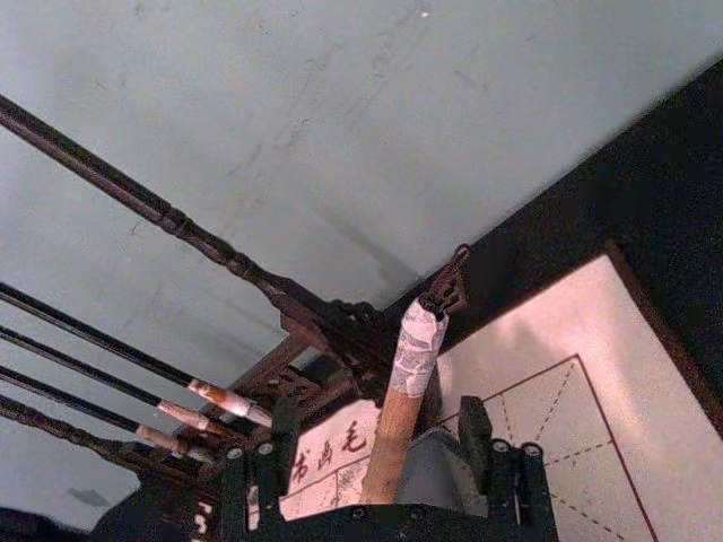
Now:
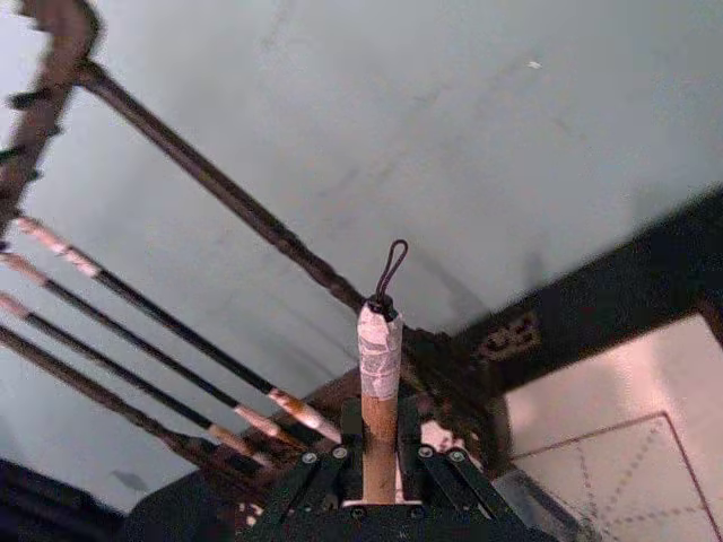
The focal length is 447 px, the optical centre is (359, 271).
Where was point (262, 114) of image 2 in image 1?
[150, 91]
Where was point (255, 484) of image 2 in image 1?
[200, 482]
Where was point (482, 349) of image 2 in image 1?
hidden
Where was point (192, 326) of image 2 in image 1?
[120, 328]
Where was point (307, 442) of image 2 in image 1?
[242, 431]
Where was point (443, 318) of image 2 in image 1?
[374, 290]
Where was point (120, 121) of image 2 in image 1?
out of view
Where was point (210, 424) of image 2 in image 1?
[136, 425]
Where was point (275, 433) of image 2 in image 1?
[204, 426]
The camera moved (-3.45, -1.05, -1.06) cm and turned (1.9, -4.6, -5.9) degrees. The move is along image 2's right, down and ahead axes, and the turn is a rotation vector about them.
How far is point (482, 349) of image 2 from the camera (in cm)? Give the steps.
Same point in image 1: hidden, so can't triangulate
Depth by eye ≈ 38.1 cm
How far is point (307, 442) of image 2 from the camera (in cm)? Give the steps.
Same point in image 1: (242, 431)
Lens distortion: small
With the camera's turn undone = (242, 431) rotated by (-1.9, 4.6, 5.9) degrees = (262, 434)
Shift in x = 262 - 307 = -45 px
Pixels from centre = 262 - 359 = -97 px
Depth = (focal length × move right - pixels from centre × move ahead) / shift = (447 × (-3.45) - (-97) × (-1.06)) / (-45) = (-1542.15 - 102.82) / (-45) = -1644.97 / (-45) = 36.6 cm
